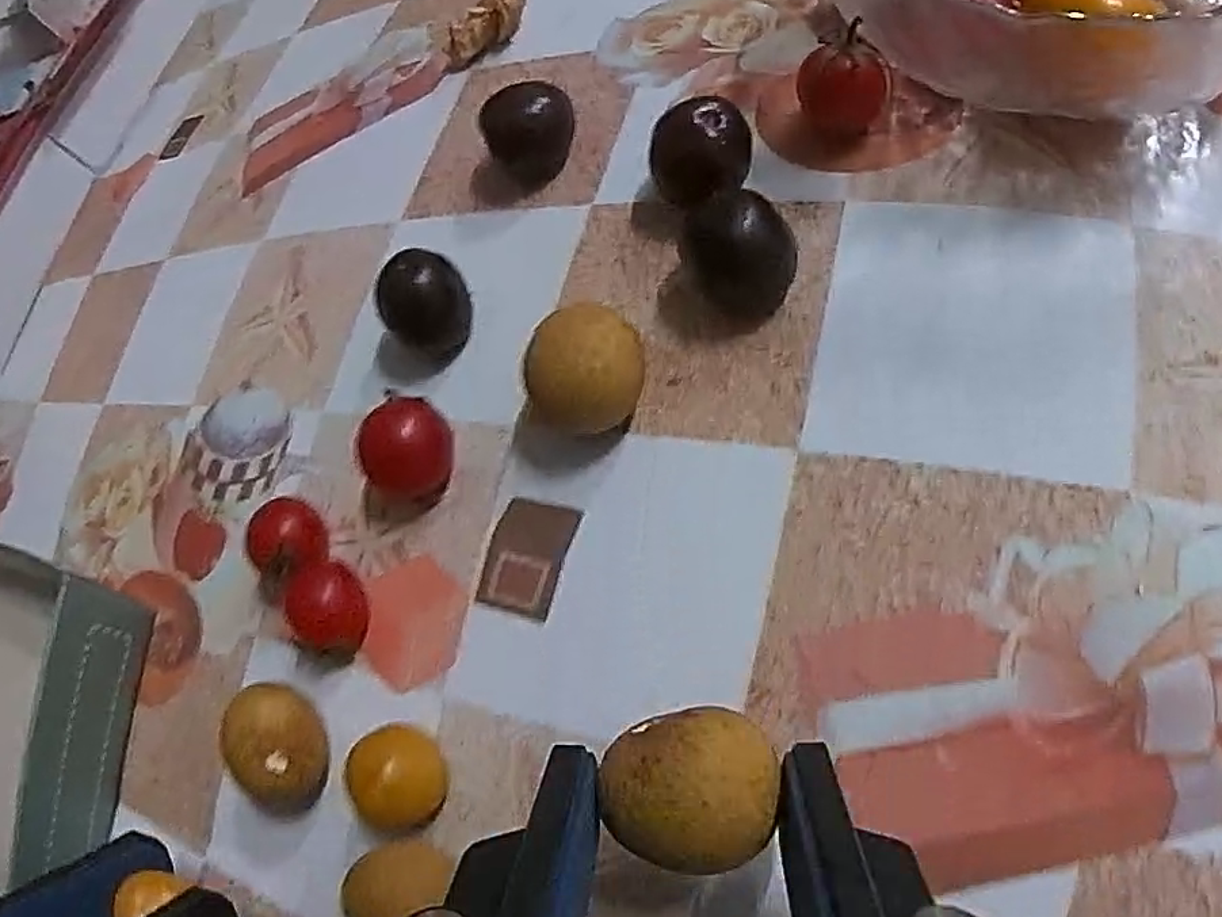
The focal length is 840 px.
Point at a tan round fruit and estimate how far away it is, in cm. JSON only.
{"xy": [692, 787], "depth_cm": 11.1}
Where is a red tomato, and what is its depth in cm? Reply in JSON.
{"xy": [841, 80], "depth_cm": 16.5}
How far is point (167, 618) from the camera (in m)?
0.214
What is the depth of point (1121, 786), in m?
0.128
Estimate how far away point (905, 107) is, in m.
0.181
